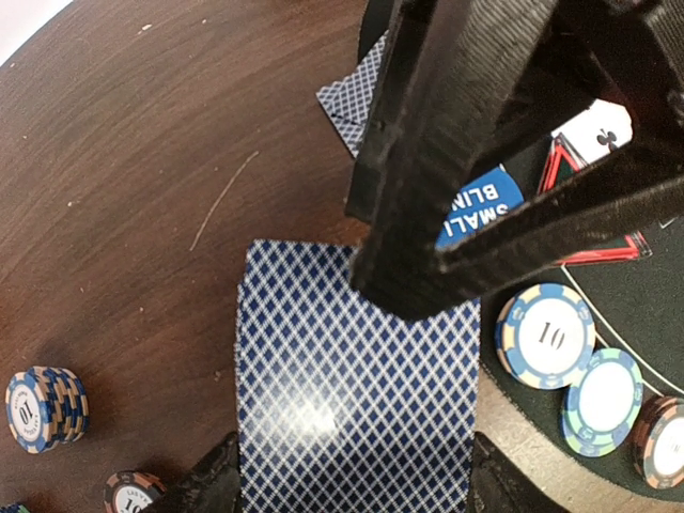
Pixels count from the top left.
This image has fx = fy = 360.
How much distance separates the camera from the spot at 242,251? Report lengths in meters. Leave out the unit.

0.149

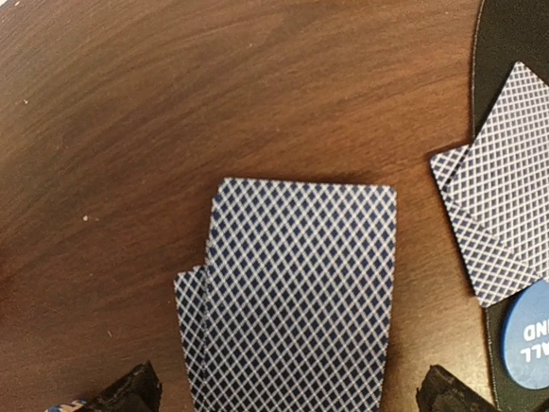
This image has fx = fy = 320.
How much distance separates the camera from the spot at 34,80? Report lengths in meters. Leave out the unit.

0.165

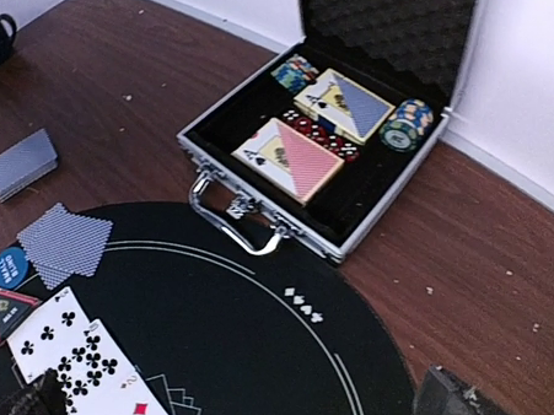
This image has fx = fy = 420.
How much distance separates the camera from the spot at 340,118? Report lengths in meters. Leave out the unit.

0.424

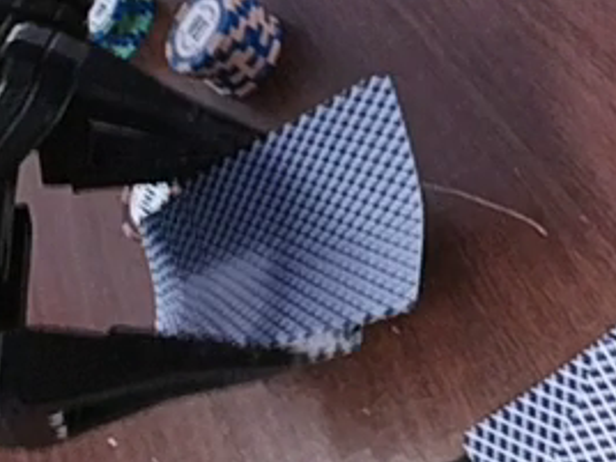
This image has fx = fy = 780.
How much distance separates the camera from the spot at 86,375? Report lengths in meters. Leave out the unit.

0.172

